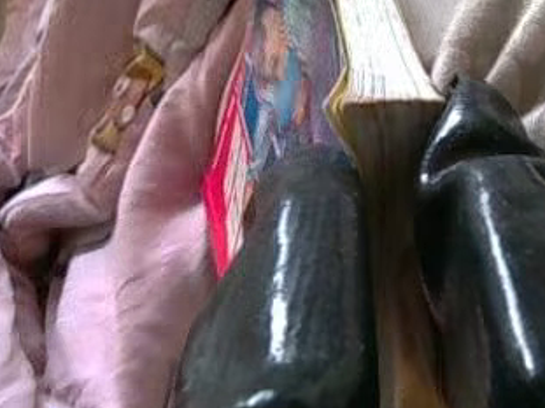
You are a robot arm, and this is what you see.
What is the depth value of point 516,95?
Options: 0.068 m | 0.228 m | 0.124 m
0.124 m
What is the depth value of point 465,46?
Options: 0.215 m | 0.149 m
0.149 m
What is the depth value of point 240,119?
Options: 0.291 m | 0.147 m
0.291 m
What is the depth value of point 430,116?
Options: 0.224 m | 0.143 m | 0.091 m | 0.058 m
0.091 m
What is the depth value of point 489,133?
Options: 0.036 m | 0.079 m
0.079 m
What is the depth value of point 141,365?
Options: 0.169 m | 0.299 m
0.299 m
